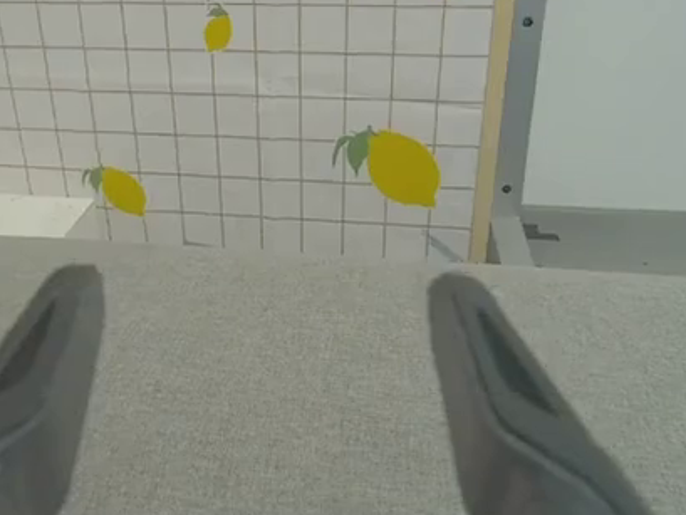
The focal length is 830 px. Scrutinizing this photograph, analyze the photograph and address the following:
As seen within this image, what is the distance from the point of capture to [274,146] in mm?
927

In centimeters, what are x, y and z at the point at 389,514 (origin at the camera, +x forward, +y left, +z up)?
(27.6, -1.4, -8.3)

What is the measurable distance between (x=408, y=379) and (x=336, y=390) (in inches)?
1.18

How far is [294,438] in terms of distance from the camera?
1.005ft

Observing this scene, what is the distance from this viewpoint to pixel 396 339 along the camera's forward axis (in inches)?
14.51

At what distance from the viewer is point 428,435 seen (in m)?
0.311

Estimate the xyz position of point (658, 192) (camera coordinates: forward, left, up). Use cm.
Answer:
(108.4, -38.8, 8.2)

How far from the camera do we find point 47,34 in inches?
34.86

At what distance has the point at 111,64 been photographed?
89.6cm

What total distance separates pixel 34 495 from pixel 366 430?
0.237 m

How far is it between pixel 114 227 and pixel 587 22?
606 millimetres

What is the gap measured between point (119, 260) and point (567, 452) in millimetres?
377

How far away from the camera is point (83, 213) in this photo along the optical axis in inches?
37.78

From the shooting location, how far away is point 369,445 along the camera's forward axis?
0.999ft

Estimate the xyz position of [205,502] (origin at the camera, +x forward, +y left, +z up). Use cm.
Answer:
(27.7, 4.6, -8.2)

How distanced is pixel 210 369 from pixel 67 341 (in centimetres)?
25.4

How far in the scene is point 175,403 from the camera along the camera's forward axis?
0.321 metres
